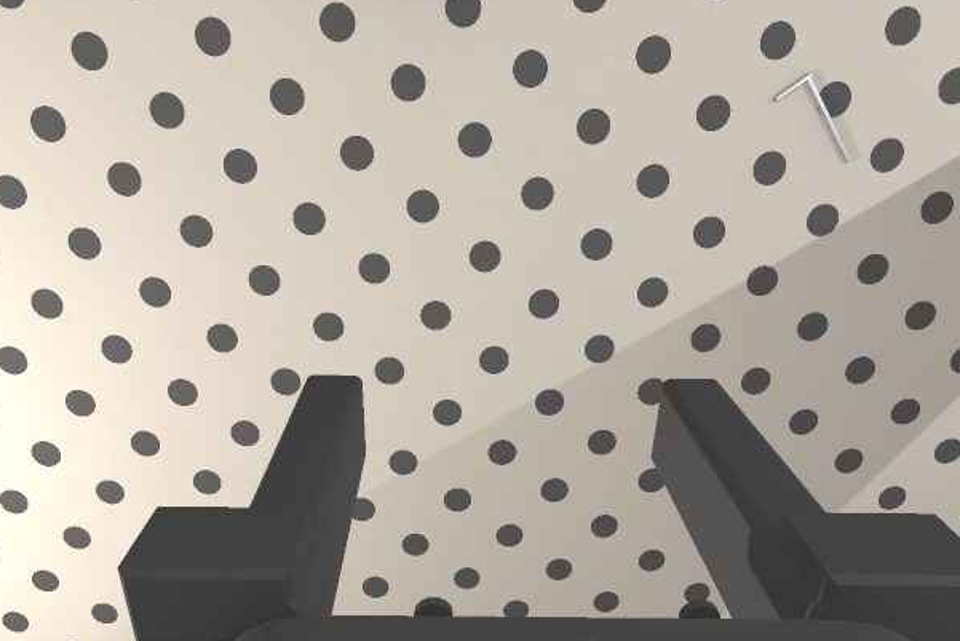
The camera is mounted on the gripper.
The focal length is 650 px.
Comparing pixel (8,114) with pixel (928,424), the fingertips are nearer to pixel (8,114).
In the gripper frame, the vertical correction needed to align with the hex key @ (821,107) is 57 millimetres up.
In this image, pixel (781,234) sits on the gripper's right.
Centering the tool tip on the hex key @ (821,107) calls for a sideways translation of 184 millimetres to the right.
